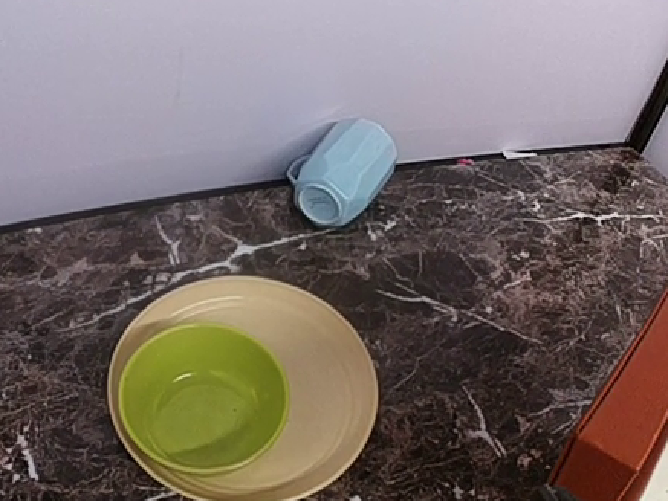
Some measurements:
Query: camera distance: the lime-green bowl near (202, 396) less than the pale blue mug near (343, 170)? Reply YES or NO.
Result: YES
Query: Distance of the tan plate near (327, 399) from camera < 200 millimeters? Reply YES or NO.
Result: NO
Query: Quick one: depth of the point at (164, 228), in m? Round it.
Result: 0.50 meters
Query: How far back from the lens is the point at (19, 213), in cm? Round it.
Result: 48 centimeters
